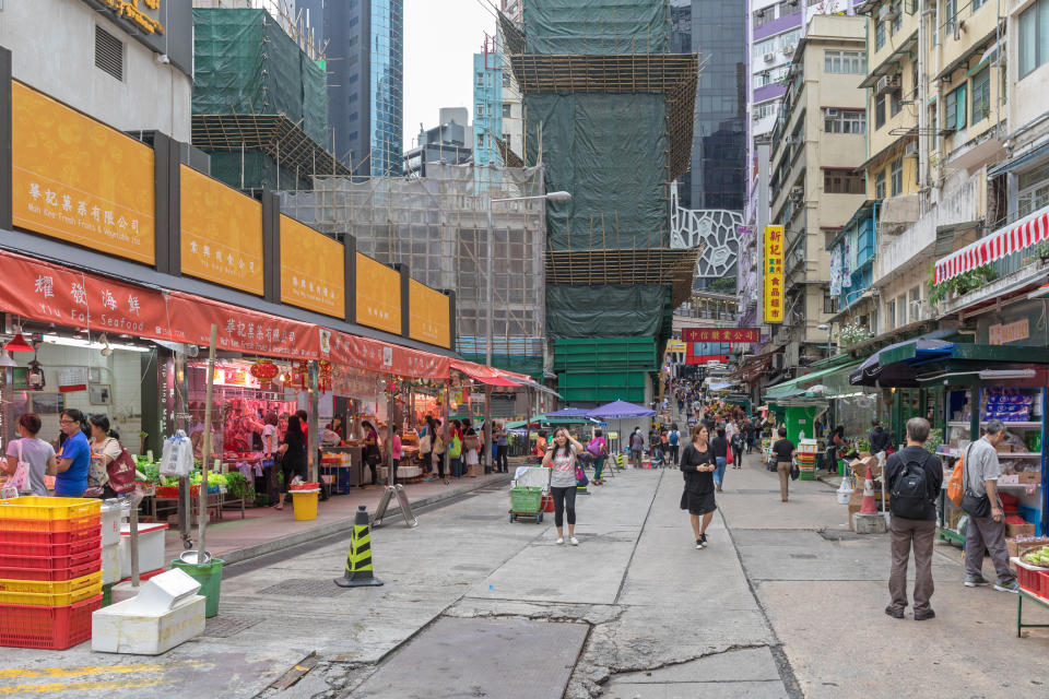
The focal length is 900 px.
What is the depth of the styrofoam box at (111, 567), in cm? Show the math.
Opposite edges: (110, 544), (111, 584)
Physical span ≈ 35.0 cm
Span in pixels = √((111 − 110)² + (584 − 544)²) = 40 px
Distance from the camera = focal length × physical span ÷ span in pixels = 900 × 35.0 ÷ 40 = 787.5 cm
